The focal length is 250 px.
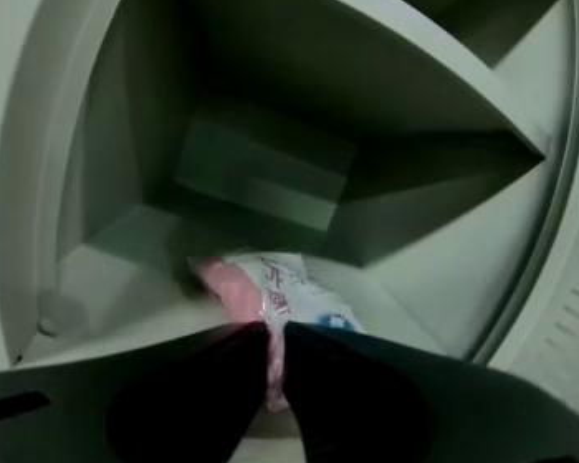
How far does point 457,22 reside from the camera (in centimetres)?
25.1

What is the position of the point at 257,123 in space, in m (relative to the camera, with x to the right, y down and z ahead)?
(-0.061, -0.205, 0.443)

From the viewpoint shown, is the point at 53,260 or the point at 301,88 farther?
the point at 301,88

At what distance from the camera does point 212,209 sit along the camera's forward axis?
39.2 centimetres

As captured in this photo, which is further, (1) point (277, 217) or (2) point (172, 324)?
(1) point (277, 217)

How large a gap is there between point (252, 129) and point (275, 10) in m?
0.343

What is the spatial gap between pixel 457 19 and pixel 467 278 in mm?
363

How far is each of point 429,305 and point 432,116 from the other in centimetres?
18.6

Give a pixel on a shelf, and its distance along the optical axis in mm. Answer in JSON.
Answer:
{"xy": [341, 53], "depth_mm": 146}

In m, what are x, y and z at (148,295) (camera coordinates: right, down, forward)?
(-0.089, 0.042, 0.145)

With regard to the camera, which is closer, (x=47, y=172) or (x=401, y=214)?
(x=47, y=172)

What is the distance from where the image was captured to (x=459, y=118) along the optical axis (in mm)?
178

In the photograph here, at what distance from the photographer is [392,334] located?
214 millimetres

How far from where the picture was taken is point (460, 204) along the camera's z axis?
9.08 inches

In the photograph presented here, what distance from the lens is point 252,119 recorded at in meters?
0.439

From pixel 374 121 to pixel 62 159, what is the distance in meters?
0.327

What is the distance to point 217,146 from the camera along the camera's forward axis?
0.445m

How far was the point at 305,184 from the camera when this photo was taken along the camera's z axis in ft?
1.639
